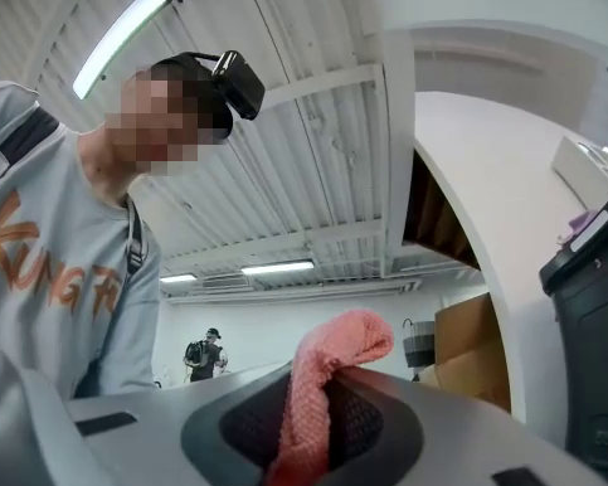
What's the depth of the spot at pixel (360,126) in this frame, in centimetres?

About 159 centimetres.

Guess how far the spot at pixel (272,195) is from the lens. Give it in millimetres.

Roughly 2336 millimetres.

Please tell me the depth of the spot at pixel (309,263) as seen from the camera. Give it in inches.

Depth: 111 inches.

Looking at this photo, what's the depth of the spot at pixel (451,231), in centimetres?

I'd say 204 centimetres.

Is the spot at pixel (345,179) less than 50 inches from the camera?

No.

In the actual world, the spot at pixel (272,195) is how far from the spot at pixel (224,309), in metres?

It comes to 3.49 metres.

